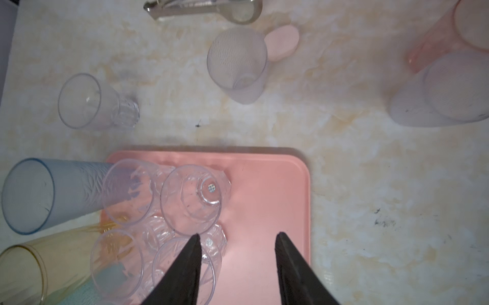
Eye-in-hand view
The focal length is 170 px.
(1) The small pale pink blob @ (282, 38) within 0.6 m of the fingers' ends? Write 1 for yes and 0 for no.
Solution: 1
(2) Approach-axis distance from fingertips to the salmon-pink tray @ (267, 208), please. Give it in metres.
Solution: 0.145
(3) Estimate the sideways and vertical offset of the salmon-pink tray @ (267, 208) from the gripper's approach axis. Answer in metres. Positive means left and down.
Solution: (-0.051, 0.125)
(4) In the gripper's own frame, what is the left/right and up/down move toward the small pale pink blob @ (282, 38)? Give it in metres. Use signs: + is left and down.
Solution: (-0.077, -0.106)
